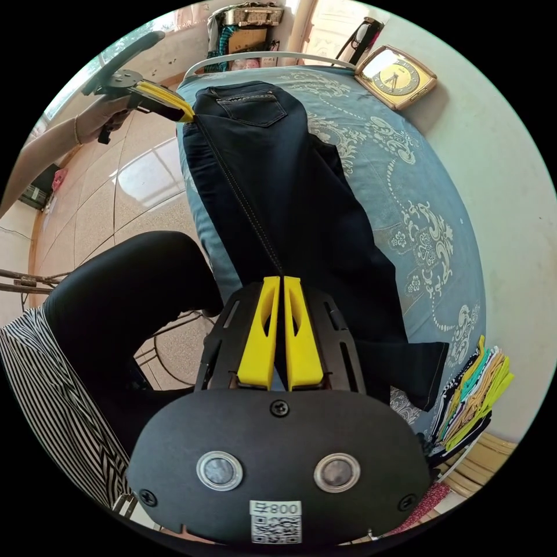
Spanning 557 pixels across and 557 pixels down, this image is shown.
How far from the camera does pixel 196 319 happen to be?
97.9cm

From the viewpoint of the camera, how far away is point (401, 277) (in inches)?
16.94

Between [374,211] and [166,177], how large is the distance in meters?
1.613

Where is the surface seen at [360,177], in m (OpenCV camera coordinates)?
(0.261, -0.359, 0.435)

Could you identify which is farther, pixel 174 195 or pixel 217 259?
pixel 174 195

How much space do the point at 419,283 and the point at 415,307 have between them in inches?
3.30

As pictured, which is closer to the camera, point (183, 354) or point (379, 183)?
point (379, 183)

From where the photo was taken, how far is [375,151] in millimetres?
453

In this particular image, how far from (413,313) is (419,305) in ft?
0.142

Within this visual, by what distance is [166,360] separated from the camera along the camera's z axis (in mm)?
944

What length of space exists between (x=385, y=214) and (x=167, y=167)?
5.709 ft

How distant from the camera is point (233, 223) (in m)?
0.347

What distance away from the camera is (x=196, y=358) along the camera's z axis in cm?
97.5

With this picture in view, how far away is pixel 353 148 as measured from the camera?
1.446ft

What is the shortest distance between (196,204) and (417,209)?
76.2 centimetres

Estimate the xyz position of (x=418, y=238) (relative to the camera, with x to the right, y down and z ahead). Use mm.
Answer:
(496, -171, 450)

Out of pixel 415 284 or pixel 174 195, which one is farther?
pixel 174 195

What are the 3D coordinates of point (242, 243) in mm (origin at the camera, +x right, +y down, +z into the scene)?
(-84, -91, 345)

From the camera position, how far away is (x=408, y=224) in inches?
17.62

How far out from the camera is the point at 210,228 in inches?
14.10

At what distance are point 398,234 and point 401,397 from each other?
0.575 metres
